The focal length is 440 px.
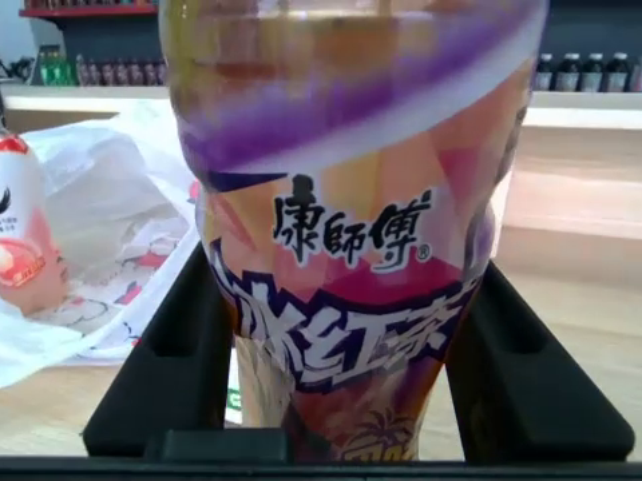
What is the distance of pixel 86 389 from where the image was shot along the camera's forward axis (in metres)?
0.339

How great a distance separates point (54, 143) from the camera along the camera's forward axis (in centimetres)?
45.2

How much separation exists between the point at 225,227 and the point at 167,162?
0.417 meters

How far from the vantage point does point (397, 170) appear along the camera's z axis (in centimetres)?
6.5

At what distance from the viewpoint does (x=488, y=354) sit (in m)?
0.083

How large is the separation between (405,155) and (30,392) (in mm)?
388

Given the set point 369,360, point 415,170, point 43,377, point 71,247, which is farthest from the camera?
point 71,247

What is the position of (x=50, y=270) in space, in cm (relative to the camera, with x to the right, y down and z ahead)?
(-26.7, 3.0, 42.2)

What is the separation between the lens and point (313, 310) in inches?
3.10

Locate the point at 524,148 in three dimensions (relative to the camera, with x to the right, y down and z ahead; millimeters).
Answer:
(247, -111, 544)

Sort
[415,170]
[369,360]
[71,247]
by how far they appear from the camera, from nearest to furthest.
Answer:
[415,170], [369,360], [71,247]

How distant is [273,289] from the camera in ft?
0.257

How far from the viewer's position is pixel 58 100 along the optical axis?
23.70 inches

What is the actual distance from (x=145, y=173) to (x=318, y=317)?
476mm

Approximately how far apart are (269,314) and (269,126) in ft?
0.120

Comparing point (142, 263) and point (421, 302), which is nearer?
point (421, 302)

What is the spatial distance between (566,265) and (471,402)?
479mm

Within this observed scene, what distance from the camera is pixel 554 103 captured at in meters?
0.484

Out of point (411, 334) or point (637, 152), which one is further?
point (637, 152)

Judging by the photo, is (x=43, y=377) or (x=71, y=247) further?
(x=71, y=247)

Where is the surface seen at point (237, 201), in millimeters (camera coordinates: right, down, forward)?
(-13, -6, 71)

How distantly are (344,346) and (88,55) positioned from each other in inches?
88.18

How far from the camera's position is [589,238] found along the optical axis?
0.558m
